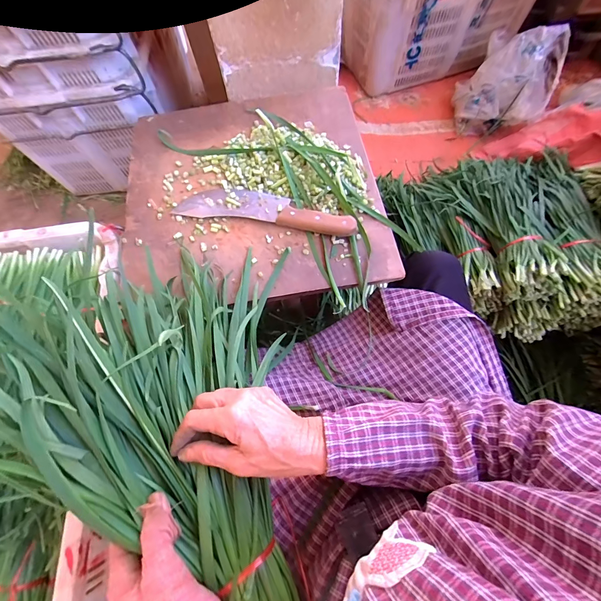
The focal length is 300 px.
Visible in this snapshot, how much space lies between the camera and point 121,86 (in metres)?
0.699

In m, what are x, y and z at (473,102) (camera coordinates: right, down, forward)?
(0.525, -0.599, 0.915)

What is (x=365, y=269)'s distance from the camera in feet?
1.459

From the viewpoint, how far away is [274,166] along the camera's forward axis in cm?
51.0

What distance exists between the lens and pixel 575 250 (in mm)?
579

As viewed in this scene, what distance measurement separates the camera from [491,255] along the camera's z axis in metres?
0.631

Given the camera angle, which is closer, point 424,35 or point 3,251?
point 3,251

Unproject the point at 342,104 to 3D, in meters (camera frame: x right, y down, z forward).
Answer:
(0.082, -0.376, 0.581)

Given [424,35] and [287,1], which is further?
[424,35]

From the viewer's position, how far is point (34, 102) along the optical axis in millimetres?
709

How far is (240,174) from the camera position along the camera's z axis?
1.700 ft

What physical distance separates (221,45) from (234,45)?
0.025m

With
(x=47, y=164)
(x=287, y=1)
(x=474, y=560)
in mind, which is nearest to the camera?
(x=474, y=560)

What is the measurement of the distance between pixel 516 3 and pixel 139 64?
3.710 ft

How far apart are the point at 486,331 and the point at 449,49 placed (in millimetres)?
1101

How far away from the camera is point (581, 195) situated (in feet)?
2.073

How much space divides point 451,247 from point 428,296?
0.332 metres

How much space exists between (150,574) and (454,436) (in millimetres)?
288

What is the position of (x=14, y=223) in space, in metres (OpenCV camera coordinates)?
(-0.963, -0.261, 1.019)

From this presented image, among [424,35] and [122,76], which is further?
[424,35]

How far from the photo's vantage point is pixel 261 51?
63.5cm

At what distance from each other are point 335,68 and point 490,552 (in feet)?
2.764

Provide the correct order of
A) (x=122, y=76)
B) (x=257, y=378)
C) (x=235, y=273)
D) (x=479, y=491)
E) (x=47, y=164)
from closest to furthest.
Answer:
1. (x=479, y=491)
2. (x=257, y=378)
3. (x=235, y=273)
4. (x=122, y=76)
5. (x=47, y=164)
